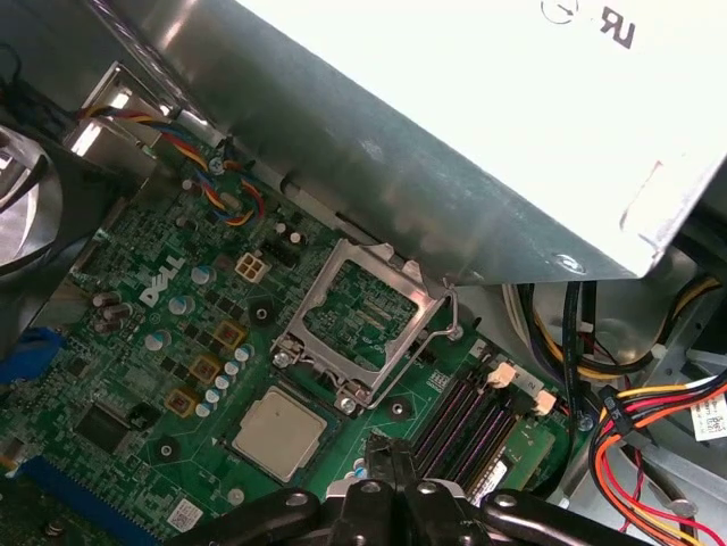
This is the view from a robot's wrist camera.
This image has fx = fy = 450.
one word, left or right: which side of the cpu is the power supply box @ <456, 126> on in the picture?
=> right
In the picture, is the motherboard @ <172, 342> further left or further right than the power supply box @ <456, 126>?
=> left
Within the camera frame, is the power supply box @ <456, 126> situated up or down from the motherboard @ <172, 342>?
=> up
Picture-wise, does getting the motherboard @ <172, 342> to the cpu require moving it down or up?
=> down
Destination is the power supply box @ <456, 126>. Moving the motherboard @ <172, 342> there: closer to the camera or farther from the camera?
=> closer
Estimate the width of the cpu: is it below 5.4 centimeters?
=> yep
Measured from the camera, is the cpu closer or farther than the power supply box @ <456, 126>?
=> farther
